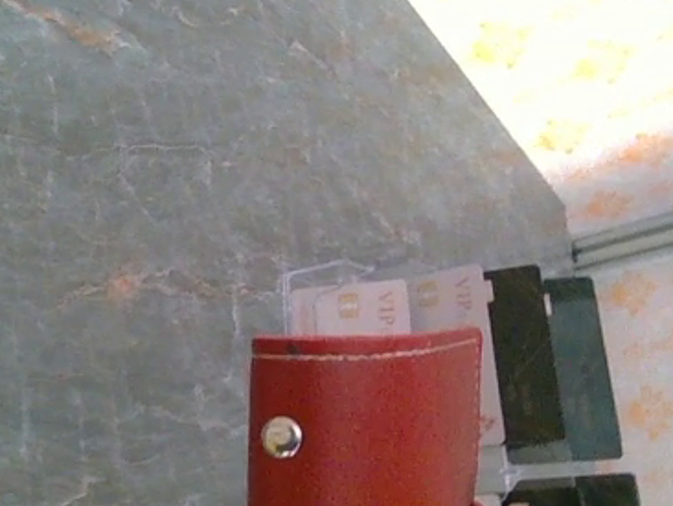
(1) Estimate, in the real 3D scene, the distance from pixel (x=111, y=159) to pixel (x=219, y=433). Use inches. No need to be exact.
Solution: approximately 5in
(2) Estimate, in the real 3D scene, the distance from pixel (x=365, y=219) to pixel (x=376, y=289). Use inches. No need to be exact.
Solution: approximately 4in
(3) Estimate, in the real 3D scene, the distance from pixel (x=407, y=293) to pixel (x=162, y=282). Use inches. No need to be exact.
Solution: approximately 5in
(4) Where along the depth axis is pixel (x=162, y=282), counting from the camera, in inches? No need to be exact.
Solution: approximately 11in
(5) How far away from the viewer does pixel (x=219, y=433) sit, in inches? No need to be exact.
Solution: approximately 11in
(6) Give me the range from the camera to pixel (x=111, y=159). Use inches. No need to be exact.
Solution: approximately 11in
